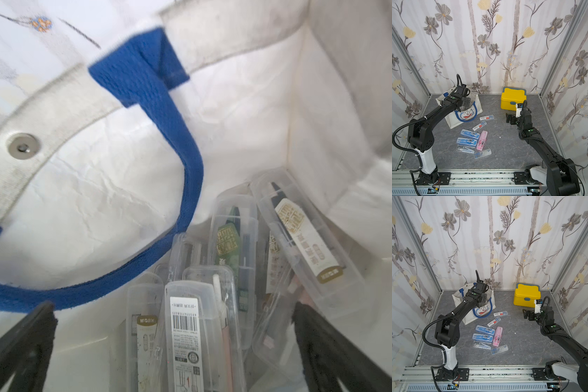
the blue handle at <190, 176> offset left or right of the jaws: Right by 1.3 cm.
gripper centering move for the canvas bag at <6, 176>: Left by 9.5 cm, then up by 3.0 cm.
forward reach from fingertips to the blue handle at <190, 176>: 11.1 cm.
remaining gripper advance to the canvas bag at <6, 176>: 5.7 cm.
